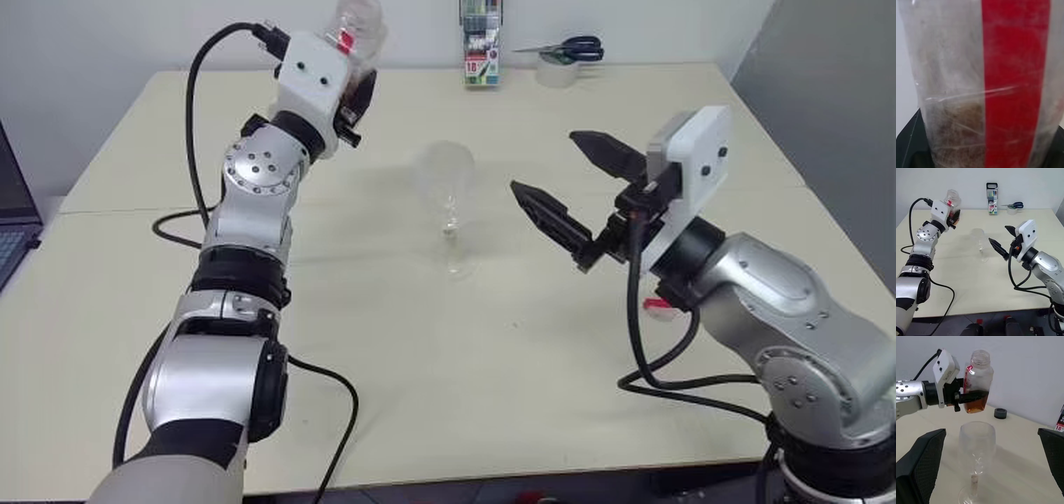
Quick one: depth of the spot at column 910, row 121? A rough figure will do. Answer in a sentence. Along the camera's viewing axis, the spot at column 910, row 121 is 0.07 m out.
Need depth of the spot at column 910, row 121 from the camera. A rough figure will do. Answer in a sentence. Looking through the camera, the spot at column 910, row 121 is about 0.07 m away.
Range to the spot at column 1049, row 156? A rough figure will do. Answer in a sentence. Measured from the camera, the spot at column 1049, row 156 is 0.07 m away.
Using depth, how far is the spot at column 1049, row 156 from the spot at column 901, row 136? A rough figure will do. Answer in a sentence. The distance of the spot at column 1049, row 156 from the spot at column 901, row 136 is about 0.06 m.
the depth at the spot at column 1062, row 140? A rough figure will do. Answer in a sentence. Relative to the camera, the spot at column 1062, row 140 sits at a depth of 0.07 m.
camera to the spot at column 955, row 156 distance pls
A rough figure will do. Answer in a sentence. The camera is separated from the spot at column 955, row 156 by 0.06 m.
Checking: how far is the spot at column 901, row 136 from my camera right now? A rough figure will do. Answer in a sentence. The spot at column 901, row 136 is at a depth of 0.06 m.
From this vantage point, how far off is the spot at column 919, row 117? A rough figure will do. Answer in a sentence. By my estimate, the spot at column 919, row 117 is 0.07 m from the camera.
